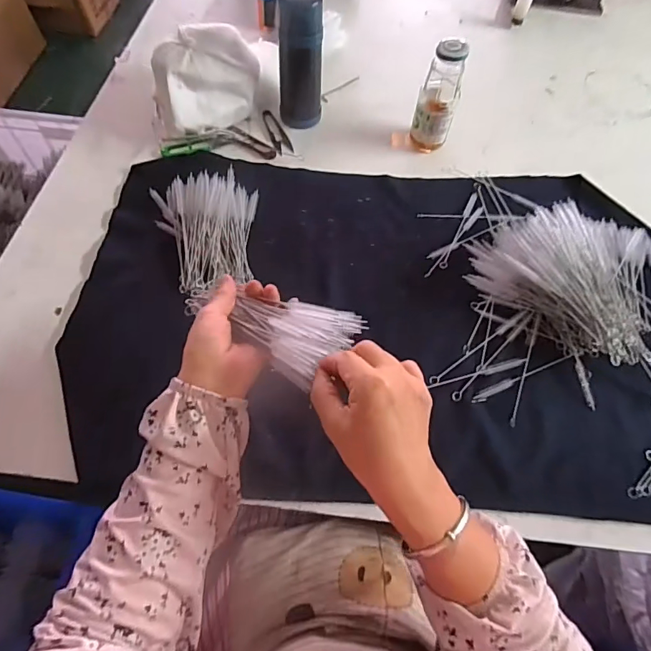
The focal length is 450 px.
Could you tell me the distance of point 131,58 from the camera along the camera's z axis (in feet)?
2.529

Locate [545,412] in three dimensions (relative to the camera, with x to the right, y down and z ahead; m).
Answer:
(0.255, 0.098, 0.531)

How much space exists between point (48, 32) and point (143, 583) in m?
2.169

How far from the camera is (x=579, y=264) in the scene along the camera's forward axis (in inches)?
21.15

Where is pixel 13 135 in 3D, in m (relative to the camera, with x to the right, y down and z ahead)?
(-0.739, -0.453, 1.027)

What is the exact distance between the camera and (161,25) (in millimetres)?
826

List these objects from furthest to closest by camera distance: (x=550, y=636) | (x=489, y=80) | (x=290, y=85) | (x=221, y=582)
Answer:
(x=489, y=80) > (x=290, y=85) > (x=221, y=582) > (x=550, y=636)

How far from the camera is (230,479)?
37.2 cm

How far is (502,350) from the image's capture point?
1.825 ft

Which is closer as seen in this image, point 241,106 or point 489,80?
point 241,106

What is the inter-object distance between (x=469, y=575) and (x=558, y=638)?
0.225ft

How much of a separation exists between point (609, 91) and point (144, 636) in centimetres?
105.6

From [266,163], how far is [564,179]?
472 millimetres

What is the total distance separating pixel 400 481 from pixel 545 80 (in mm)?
844

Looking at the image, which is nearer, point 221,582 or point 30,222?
point 221,582

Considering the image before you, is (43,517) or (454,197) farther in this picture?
(43,517)

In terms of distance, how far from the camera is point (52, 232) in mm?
598

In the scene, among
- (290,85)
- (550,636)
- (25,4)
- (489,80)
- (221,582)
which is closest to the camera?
(550,636)

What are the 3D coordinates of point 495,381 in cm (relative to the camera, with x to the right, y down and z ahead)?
(20.1, 6.3, 53.7)

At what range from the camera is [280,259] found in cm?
59.8

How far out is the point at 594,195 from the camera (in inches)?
25.94

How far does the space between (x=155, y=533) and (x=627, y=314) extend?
570 millimetres

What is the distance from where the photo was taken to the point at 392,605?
1.486 ft
